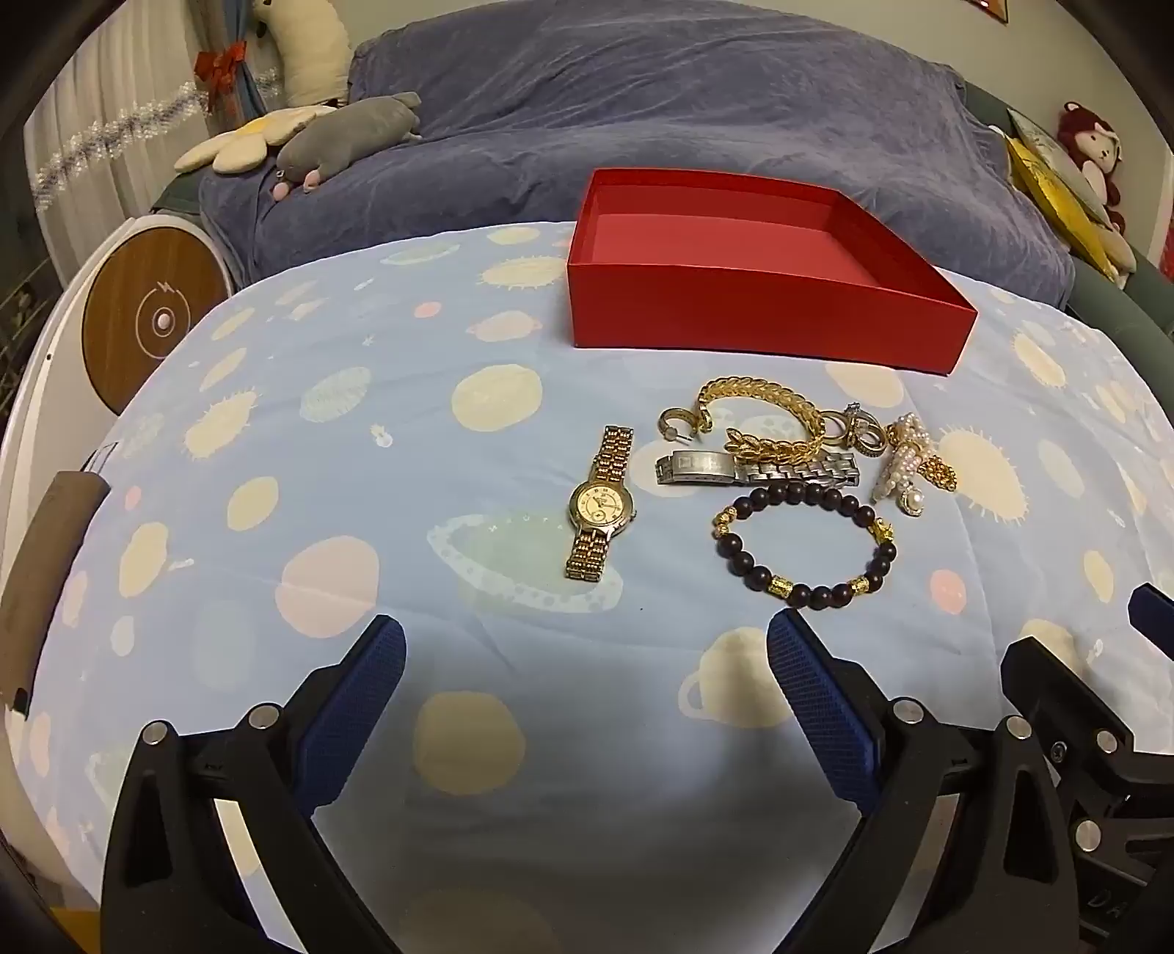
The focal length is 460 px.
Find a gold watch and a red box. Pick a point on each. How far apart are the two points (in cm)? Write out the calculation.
Gold watch: pixel (601, 501), depth ≈ 16.3 cm
Red box: pixel (650, 293), depth ≈ 20.5 cm
Offset across the image ≈ 10.3 cm
Depth offset = 20.5 − 16.3 = 4.2 cm
Distance = √(offset across the image² + depth offset²) = √(10.3² + 4.2²) = 11.1 cm
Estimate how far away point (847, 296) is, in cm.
19.0
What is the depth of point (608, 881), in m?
0.09
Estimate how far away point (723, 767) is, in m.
0.11
